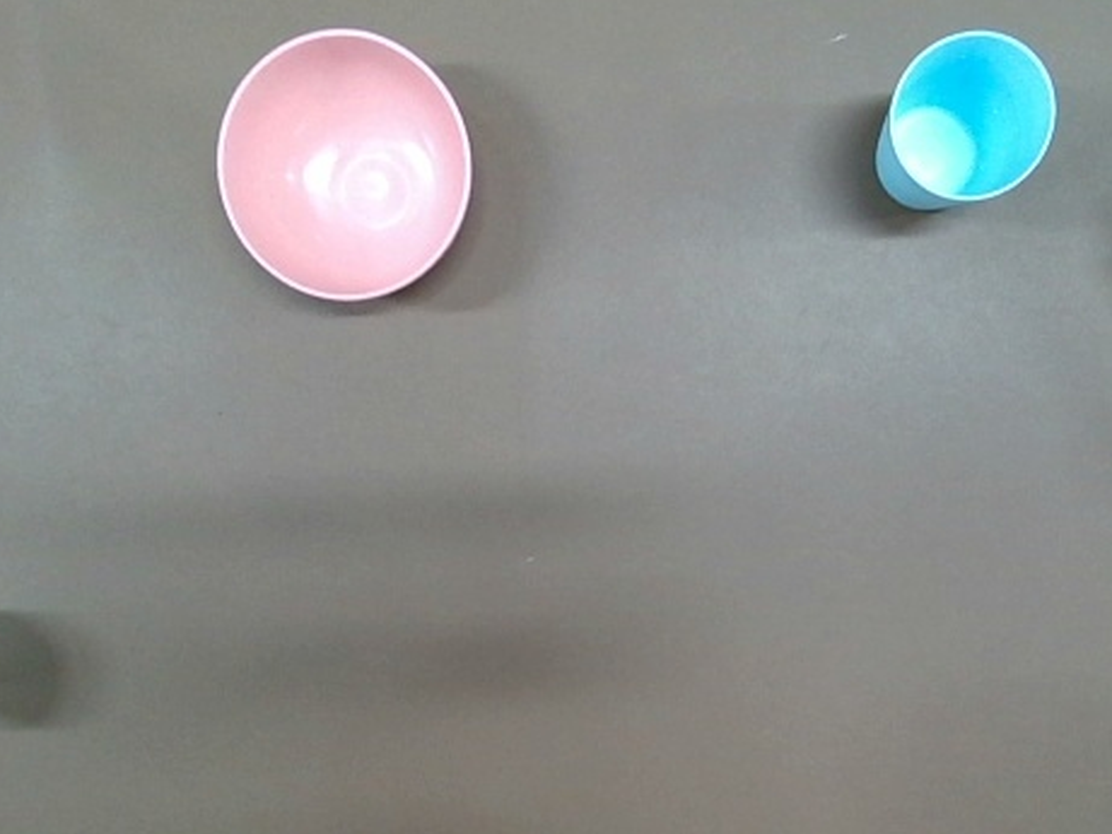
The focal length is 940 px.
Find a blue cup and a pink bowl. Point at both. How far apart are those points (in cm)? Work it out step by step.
Blue cup: pixel (968, 128), depth ≈ 50.0 cm
Pink bowl: pixel (341, 160), depth ≈ 51.7 cm
Gap across the image ≈ 34.3 cm
Depth gap = 51.7 - 50.0 = 1.7 cm
Straight-line distance = √(gap across the image² + depth gap²) = √(34.3² + 1.7²) = 34.3 cm
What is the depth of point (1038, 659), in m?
0.555
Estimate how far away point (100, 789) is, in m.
0.601
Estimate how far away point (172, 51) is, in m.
0.526
